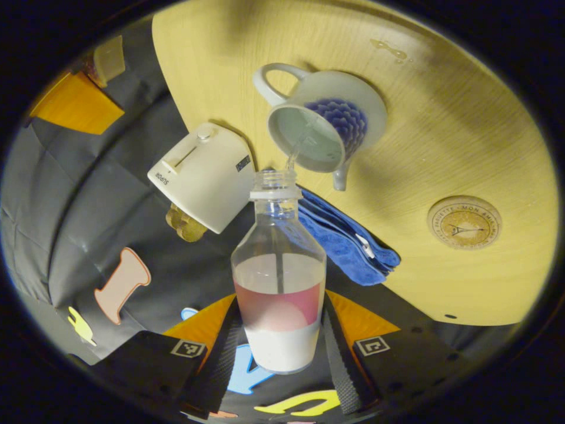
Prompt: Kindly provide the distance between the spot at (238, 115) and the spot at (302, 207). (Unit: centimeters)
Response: 21.8 centimetres.

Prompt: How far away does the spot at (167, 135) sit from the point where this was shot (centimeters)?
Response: 39.2 centimetres.

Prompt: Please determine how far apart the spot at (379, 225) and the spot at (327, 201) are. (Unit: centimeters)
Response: 10.8 centimetres.

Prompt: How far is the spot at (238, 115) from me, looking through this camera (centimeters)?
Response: 26.4 centimetres.

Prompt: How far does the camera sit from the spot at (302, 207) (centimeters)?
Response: 34.5 centimetres.

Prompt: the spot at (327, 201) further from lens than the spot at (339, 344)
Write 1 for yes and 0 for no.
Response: 1

